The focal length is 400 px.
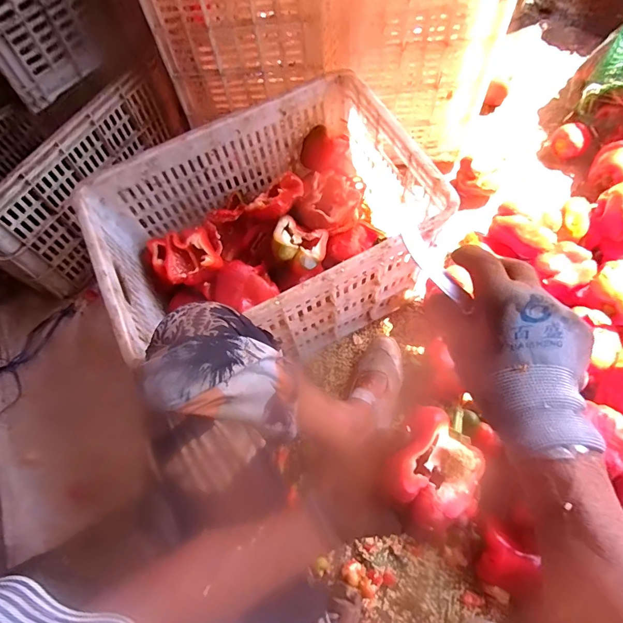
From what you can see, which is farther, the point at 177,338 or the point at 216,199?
the point at 216,199

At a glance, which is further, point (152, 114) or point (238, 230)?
point (152, 114)

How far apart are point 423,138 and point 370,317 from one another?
0.452 m

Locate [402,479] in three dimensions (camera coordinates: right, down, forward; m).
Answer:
(0.087, 0.161, 0.389)

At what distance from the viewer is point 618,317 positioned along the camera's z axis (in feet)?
2.367

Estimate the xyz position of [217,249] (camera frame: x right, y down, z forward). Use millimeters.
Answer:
(-183, -122, 791)

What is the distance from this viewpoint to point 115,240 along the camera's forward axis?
0.724 m

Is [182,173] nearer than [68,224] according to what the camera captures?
Yes

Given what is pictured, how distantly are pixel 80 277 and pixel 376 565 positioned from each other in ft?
2.755

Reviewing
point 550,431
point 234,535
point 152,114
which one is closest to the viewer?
point 550,431

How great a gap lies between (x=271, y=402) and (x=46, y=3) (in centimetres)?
72.8

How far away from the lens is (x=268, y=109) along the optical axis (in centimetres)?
70.1

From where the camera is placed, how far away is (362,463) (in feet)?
1.367

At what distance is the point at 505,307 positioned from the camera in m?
0.268

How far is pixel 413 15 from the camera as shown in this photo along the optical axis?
26.89 inches

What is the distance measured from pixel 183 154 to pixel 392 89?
1.419 ft

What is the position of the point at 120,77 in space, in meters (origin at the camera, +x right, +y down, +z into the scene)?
(-0.373, -0.456, 0.789)

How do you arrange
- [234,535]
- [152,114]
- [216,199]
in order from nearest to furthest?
1. [234,535]
2. [216,199]
3. [152,114]

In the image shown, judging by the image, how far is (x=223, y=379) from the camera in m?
0.407

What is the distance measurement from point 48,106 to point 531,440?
90.4cm

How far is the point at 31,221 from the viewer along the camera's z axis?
754mm

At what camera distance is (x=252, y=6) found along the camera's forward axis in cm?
64.1

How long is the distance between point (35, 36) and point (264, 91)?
1.242ft
